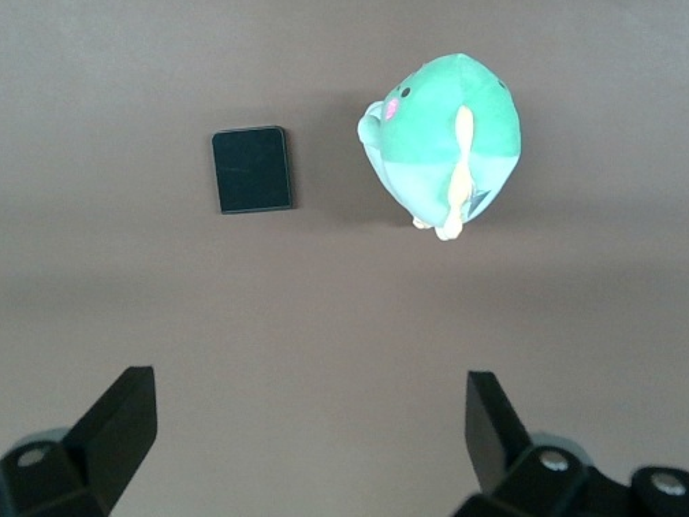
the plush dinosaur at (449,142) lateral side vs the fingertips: right
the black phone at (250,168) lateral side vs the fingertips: left
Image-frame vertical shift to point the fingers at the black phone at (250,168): up
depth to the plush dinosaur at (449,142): 355 millimeters
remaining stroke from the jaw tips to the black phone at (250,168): 380 millimeters
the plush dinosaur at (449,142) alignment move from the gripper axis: right by 79 millimeters and up by 69 millimeters
